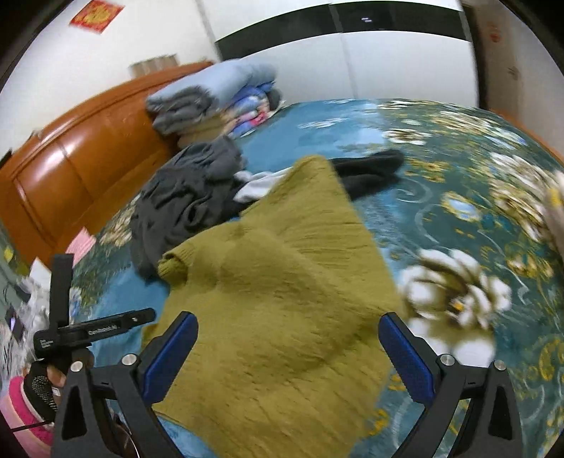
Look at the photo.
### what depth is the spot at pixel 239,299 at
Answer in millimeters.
219 mm

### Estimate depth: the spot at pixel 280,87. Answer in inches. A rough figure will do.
62 in

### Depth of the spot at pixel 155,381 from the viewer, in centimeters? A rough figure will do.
6 cm

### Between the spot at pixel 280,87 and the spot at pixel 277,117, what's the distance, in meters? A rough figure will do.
0.61 m

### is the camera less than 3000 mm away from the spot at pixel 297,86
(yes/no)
Yes

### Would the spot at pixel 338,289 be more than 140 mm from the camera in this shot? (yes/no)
Yes

